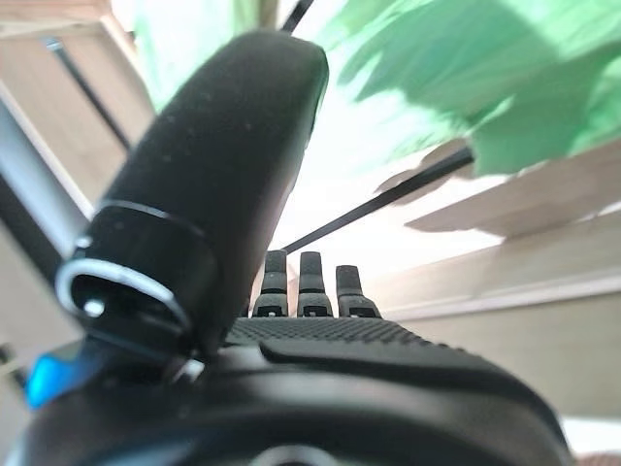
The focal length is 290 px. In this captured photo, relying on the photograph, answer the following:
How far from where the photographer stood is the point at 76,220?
0.26 meters

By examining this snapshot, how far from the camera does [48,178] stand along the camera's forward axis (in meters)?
0.26

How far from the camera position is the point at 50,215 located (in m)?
0.26

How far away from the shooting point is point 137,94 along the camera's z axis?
0.30m

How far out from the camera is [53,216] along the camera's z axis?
262mm

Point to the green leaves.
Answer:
(465, 78)
